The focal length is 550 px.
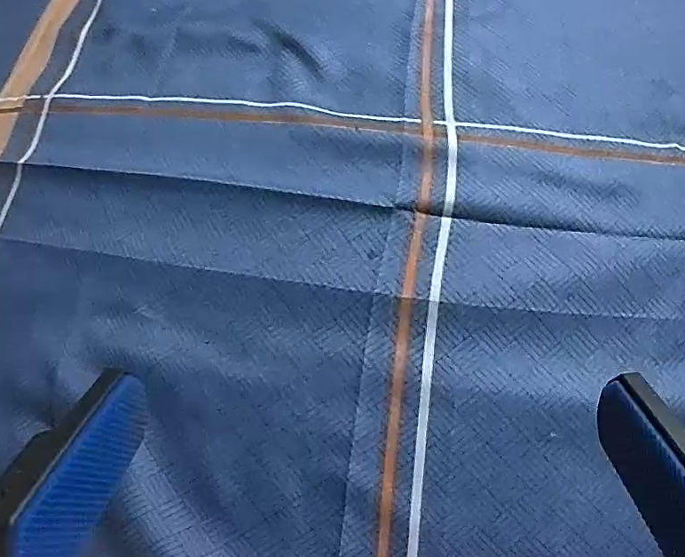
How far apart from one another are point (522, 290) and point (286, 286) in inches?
3.39

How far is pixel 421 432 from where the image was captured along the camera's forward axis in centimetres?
17.8

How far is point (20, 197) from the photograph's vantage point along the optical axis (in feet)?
0.75

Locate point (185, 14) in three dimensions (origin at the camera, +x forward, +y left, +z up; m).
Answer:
(0.255, 0.085, 0.136)

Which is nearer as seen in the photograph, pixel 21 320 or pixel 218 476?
pixel 218 476

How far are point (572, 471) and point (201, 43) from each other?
0.813 ft

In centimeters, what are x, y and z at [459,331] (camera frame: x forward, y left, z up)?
(18.8, -4.1, -1.9)

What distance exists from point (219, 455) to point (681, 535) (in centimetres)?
15.0

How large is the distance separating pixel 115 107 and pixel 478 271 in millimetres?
184

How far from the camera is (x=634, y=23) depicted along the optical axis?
0.732 ft

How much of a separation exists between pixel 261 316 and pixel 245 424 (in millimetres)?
40

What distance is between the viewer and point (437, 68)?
0.23 metres

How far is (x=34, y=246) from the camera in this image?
0.22 metres

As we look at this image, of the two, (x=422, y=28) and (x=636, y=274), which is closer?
(x=636, y=274)

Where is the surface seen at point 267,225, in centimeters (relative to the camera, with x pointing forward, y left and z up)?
(21.0, 2.9, 2.0)

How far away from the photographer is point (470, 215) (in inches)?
7.97

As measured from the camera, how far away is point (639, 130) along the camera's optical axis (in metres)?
0.21

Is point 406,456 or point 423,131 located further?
point 423,131

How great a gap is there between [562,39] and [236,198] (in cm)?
16.8

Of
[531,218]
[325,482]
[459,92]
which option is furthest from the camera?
[459,92]

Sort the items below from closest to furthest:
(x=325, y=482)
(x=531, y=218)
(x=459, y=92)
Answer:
(x=325, y=482), (x=531, y=218), (x=459, y=92)

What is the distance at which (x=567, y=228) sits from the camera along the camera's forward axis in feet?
0.65

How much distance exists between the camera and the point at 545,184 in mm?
203
